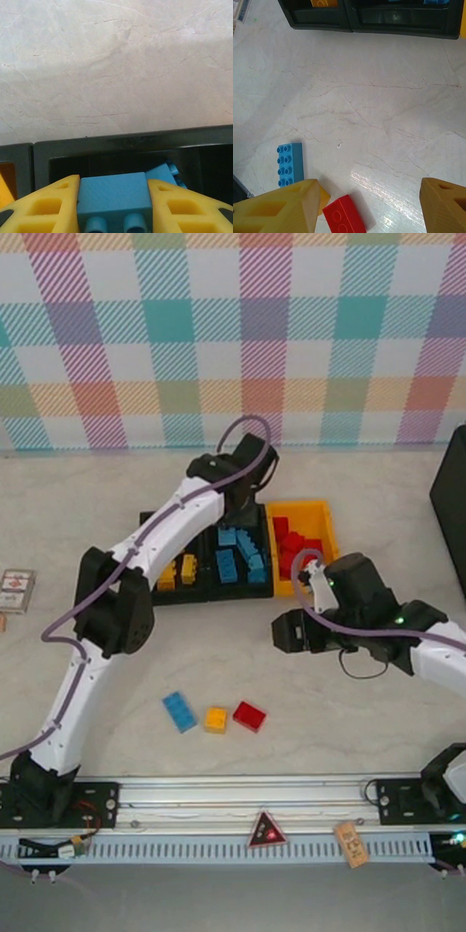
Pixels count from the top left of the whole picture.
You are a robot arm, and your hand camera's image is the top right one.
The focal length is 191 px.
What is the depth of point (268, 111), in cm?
34.7
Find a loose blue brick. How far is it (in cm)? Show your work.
Position in the image: (290, 164)
Endpoints: (278, 165), (302, 164)
Span in pixels = √((302 - 278)² + (165 - 164)²) = 24 px
True span ≈ 3.7 cm
Distance = focal length · true span / span in pixels = 191 · 3.7 / 24 = 29.4 cm
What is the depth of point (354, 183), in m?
0.239
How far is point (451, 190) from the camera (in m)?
0.076
